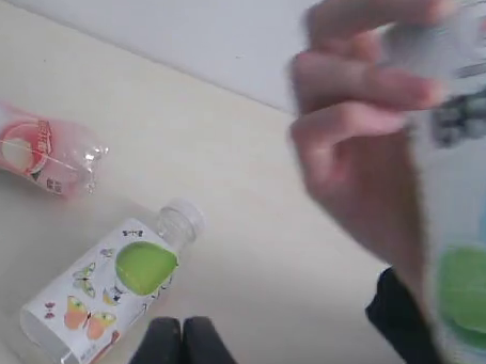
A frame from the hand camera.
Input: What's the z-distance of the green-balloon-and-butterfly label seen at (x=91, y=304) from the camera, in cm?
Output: approximately 36.9 cm
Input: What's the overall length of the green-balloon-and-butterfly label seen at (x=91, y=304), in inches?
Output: approximately 4.2 in
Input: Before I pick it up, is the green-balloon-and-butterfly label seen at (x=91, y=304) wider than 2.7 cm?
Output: yes
